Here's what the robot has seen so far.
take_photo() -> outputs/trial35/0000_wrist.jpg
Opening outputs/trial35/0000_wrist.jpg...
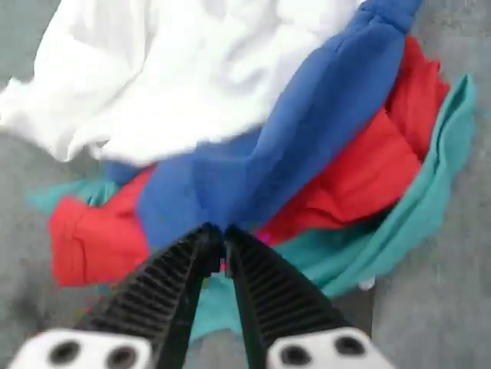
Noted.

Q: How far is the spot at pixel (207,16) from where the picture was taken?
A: About 0.218 metres.
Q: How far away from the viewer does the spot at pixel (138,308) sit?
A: About 0.085 metres.
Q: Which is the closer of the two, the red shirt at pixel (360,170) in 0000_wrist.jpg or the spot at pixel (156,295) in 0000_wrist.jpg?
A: The spot at pixel (156,295) in 0000_wrist.jpg.
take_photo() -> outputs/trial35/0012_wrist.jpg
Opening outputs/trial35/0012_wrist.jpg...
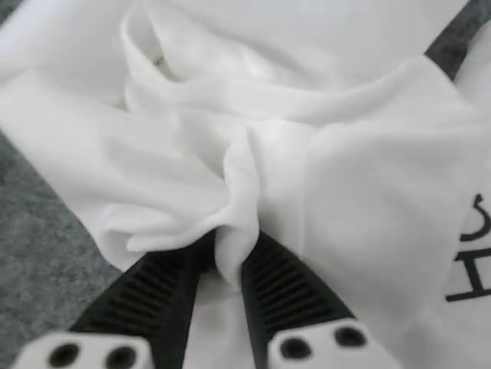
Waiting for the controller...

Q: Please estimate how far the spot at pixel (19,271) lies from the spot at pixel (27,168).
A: About 0.037 metres.
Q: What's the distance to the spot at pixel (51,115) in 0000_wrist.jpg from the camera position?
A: About 0.231 metres.
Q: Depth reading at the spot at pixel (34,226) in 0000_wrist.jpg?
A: About 0.254 metres.
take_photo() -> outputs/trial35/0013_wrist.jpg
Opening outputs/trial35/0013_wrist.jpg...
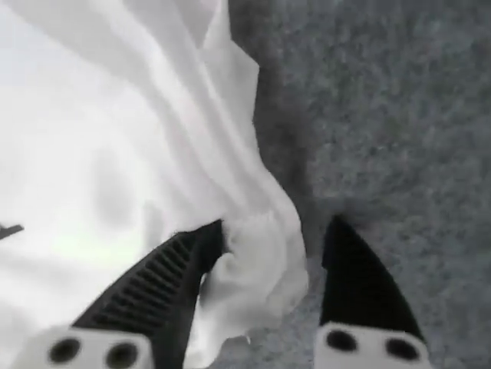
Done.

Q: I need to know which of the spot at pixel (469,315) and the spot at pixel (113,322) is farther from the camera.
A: The spot at pixel (469,315).
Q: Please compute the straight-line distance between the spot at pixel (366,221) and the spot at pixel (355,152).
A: About 0.024 metres.
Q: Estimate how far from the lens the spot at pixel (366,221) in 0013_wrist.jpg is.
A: About 0.111 metres.
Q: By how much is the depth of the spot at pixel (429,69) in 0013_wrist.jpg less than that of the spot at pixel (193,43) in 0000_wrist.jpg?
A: 0.126 metres.
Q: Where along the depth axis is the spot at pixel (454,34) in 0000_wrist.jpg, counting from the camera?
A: About 0.238 metres.
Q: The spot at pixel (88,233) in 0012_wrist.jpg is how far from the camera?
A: About 0.119 metres.
